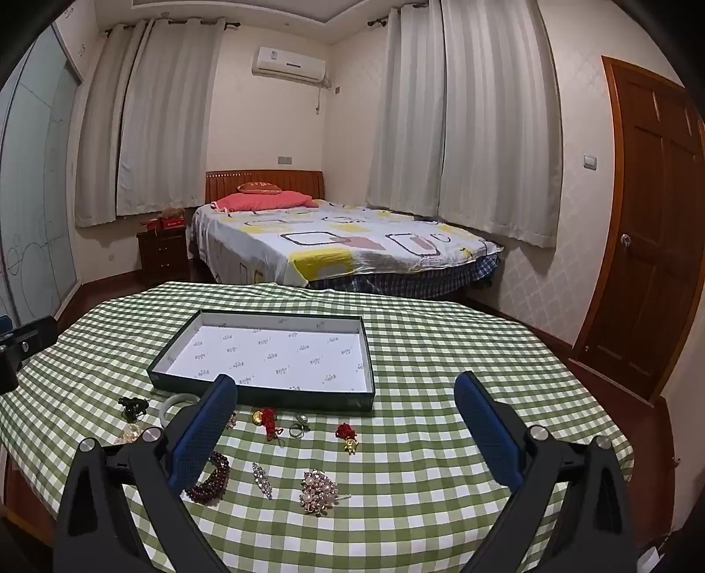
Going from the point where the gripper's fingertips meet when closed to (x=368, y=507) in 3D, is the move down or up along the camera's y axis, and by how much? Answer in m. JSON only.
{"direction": "down", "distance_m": 0.164}

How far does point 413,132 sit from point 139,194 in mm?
2397

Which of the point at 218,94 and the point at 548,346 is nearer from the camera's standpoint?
the point at 548,346

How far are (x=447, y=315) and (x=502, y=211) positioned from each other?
121.7 cm

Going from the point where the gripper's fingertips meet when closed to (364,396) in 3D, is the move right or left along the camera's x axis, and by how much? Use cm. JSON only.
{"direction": "right", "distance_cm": 2.5}

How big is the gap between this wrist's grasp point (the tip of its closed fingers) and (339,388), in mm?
260

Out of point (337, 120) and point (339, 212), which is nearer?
point (339, 212)

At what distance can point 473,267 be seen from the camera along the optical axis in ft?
4.565

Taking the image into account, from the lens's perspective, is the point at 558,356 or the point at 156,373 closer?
the point at 156,373

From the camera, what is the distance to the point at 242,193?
2.238 metres

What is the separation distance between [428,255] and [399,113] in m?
1.465

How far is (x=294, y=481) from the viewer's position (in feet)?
0.759

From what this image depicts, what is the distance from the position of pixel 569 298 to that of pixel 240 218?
214.1 centimetres

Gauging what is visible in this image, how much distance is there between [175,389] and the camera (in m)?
0.319

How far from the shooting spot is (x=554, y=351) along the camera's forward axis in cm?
132.6

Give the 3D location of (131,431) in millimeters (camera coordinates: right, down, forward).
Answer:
(-278, 169, 240)

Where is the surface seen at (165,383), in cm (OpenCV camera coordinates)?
(-25.7, 11.6, 31.4)

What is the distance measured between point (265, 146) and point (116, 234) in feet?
5.832

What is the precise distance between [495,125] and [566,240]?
0.838 metres

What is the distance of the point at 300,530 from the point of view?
17.8cm

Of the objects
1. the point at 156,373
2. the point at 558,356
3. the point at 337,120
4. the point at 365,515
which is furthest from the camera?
the point at 337,120

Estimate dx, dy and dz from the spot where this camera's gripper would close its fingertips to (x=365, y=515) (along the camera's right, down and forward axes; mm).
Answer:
(20, 168, 70)

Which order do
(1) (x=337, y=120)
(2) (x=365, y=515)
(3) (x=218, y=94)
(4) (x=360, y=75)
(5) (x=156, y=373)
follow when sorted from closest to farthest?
1. (2) (x=365, y=515)
2. (5) (x=156, y=373)
3. (3) (x=218, y=94)
4. (4) (x=360, y=75)
5. (1) (x=337, y=120)

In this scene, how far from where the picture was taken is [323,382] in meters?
0.383

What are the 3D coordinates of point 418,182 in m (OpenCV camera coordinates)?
(0.570, -0.909, 1.848)

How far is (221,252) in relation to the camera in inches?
54.48

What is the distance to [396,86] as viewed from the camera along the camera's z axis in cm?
175.5
